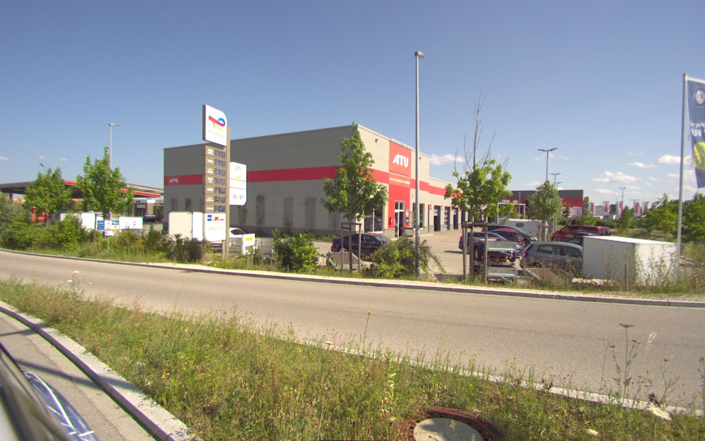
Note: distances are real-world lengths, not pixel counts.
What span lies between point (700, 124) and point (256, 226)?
30.0m

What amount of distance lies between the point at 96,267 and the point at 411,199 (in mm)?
30027

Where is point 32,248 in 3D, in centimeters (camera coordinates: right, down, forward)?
(-1750, 160, 2036)

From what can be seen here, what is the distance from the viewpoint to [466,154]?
35.9 feet

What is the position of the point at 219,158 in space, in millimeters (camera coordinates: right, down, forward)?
(-5367, -2503, 15449)

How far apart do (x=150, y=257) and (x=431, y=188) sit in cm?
3802

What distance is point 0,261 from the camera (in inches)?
665

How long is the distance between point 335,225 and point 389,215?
6.81 m

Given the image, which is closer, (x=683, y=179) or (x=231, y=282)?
(x=231, y=282)

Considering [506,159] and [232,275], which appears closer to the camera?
[506,159]

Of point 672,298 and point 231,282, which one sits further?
point 231,282

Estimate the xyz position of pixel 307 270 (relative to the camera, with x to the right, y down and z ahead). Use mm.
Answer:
(-1417, 1756, 12970)

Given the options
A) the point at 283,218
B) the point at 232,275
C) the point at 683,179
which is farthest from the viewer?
the point at 283,218

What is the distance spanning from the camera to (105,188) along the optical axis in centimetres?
1961

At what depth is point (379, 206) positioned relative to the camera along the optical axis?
42.6 feet

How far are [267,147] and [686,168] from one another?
28.3 metres

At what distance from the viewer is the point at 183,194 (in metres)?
39.6

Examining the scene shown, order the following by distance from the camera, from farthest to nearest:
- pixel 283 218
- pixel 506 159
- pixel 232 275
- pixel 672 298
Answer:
pixel 283 218
pixel 232 275
pixel 506 159
pixel 672 298

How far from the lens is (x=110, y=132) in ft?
76.0

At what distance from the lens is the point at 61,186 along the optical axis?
24.1 meters

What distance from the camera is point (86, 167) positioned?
772 inches

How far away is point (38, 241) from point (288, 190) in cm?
1718

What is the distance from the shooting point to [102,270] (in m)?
12.9
